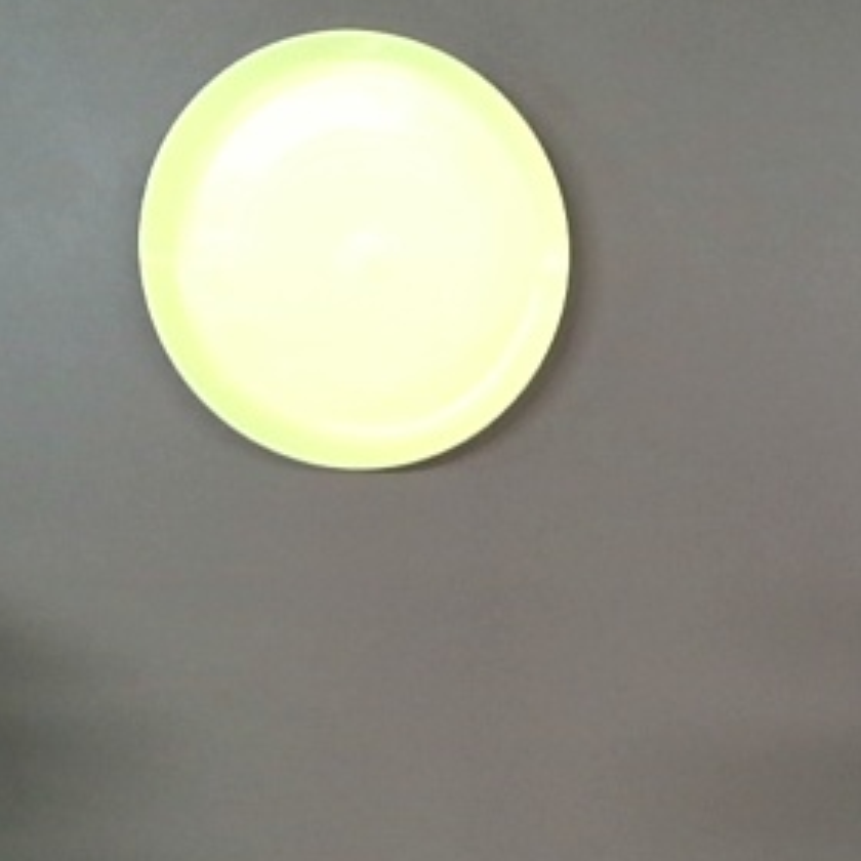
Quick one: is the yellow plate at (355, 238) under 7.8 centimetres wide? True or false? false
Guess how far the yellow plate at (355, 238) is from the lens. 0.517 metres
